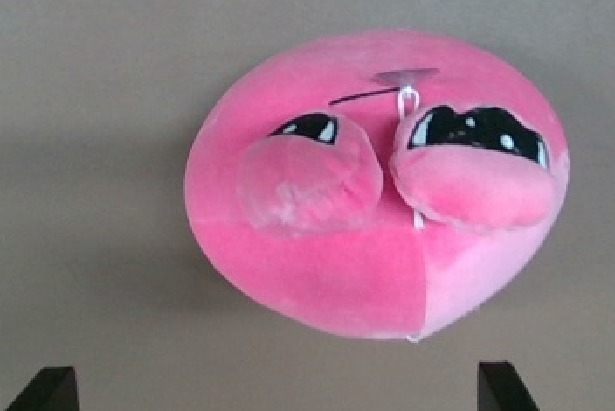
Please estimate the fingertips' distance from the toy at [376, 177]. I need it in cm. Answer in a sentence. Right now, the toy at [376, 177] is 8 cm from the gripper tips.
